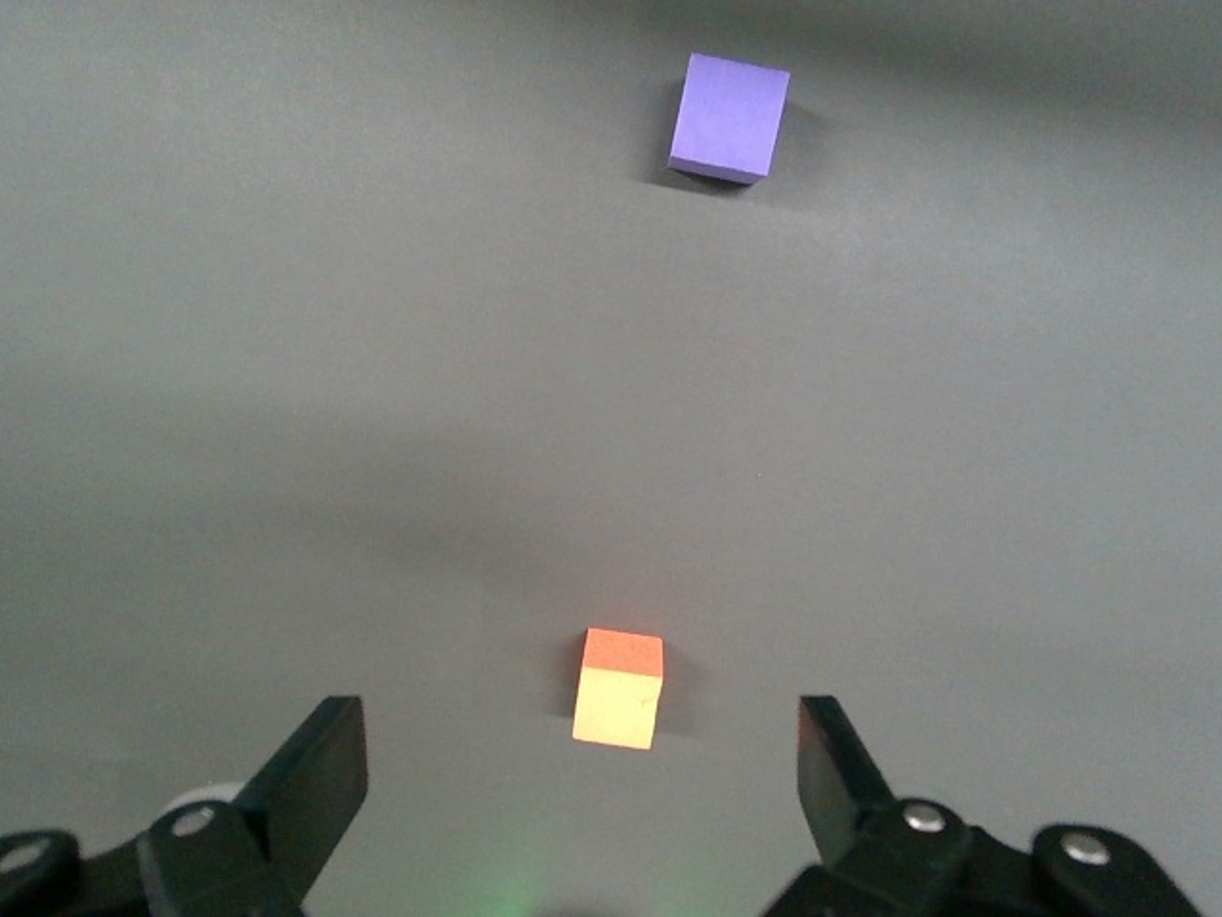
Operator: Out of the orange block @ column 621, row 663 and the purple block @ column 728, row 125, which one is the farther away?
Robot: The orange block
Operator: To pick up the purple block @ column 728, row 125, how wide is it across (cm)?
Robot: 6.0 centimetres
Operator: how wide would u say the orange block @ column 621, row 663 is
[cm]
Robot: 6.1 centimetres
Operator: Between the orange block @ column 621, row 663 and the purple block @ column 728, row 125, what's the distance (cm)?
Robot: 37.6 centimetres
